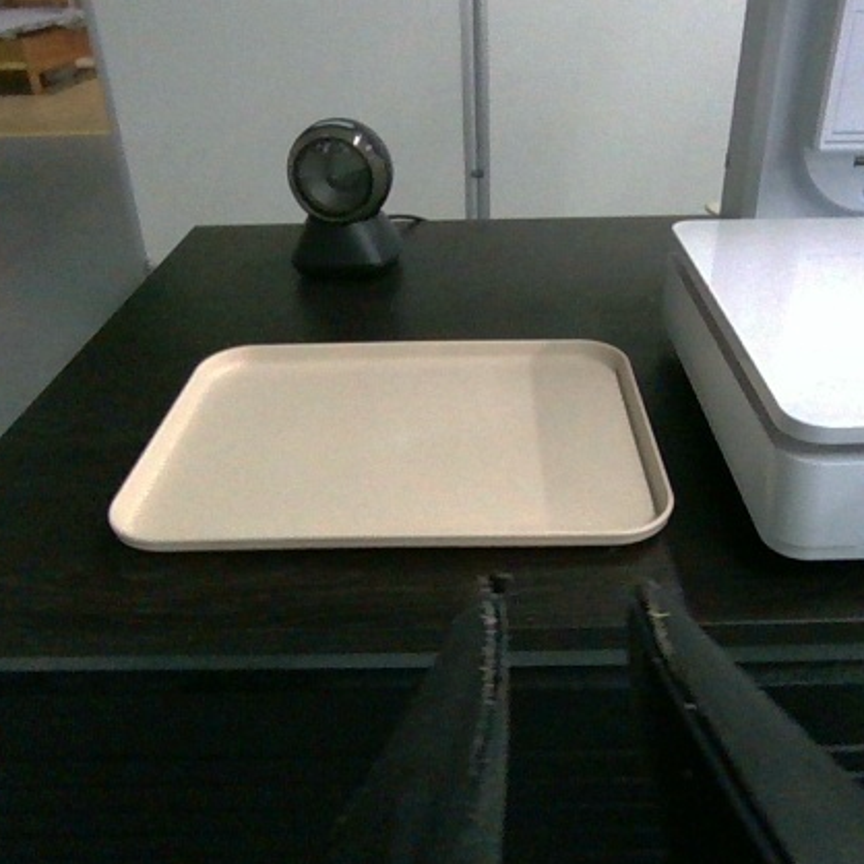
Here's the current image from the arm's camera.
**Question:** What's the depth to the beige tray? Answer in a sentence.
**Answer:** I'd estimate 51.2 cm.

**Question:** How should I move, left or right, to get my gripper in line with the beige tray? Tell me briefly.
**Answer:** Going by the photo, left.

